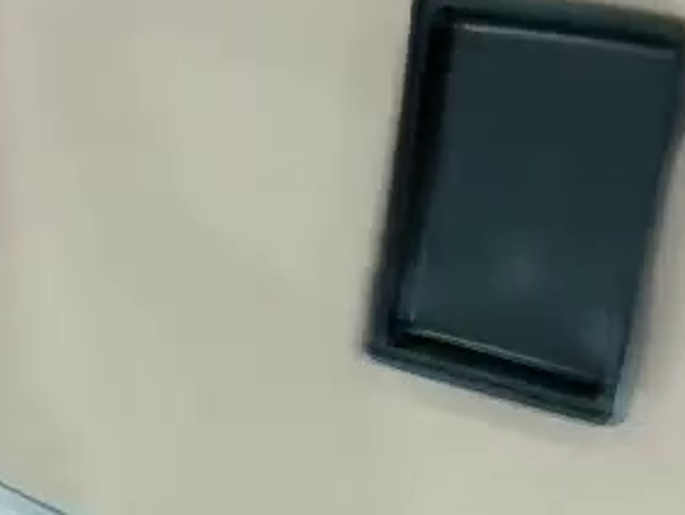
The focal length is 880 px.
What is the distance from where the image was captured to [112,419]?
585 mm

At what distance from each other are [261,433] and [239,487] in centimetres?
4.3

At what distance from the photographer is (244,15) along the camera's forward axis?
0.499m

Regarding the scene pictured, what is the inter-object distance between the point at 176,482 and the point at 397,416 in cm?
17.6

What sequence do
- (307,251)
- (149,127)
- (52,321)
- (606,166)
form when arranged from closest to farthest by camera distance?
(606,166) < (307,251) < (149,127) < (52,321)

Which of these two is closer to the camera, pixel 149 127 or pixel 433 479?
pixel 433 479

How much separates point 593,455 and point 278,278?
0.206 metres

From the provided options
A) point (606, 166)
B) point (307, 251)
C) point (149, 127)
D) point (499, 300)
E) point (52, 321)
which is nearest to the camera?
point (606, 166)

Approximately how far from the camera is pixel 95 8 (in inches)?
21.81

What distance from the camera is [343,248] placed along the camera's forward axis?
48.5cm

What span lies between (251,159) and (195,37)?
86 mm

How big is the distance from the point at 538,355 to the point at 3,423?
0.433 meters

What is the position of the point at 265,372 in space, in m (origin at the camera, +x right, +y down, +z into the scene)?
(-0.046, 0.069, 0.518)

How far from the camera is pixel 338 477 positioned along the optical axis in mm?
500

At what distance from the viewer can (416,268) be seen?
458mm

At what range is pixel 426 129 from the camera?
435mm

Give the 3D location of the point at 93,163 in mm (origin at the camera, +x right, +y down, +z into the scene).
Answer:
(-166, -66, 568)

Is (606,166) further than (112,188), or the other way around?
(112,188)

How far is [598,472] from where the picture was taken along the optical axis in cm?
42.6

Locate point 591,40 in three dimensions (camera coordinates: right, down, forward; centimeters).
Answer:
(12.0, -10.9, 40.5)

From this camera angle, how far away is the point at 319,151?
1.594 feet

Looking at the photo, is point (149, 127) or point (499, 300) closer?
point (499, 300)

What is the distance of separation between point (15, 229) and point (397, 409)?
12.64 inches
